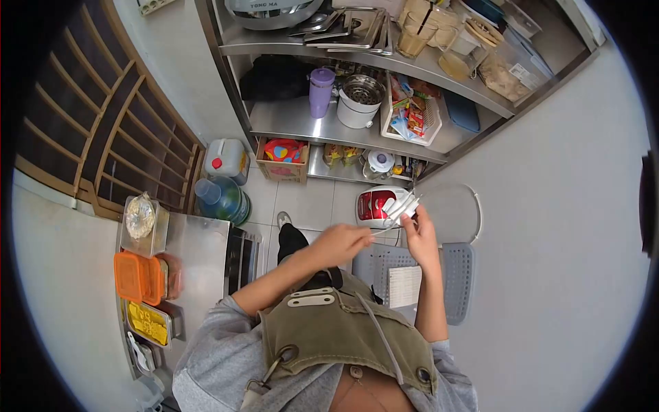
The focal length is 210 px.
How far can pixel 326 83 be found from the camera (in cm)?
66.4

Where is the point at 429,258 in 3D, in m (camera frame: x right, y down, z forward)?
(0.167, 0.095, 0.334)

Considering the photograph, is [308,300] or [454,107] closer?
[308,300]

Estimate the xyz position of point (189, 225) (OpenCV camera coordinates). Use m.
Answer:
(-0.515, 0.075, 0.619)

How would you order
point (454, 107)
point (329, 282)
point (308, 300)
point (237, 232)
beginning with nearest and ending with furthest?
point (308, 300) < point (329, 282) < point (454, 107) < point (237, 232)

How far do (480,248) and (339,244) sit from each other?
66.6 cm

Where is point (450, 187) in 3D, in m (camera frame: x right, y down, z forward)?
(0.558, -0.077, 0.894)

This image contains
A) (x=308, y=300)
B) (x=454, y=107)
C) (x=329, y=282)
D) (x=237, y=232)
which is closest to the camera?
(x=308, y=300)

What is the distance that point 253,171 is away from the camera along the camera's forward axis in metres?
1.49

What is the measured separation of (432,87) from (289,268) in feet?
2.74

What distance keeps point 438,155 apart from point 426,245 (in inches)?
29.26

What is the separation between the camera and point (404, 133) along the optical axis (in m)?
0.80

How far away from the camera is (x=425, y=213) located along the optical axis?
0.36 meters

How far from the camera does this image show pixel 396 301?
944 mm

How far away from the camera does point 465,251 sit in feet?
2.46

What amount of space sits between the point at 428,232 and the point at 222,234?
614 mm

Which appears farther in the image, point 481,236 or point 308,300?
point 481,236

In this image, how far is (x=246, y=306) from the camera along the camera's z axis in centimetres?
32.8

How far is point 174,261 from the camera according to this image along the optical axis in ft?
1.97

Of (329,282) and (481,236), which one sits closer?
(329,282)

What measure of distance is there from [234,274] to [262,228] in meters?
0.50

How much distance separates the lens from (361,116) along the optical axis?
0.81 meters

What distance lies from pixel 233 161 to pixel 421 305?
1.18 metres
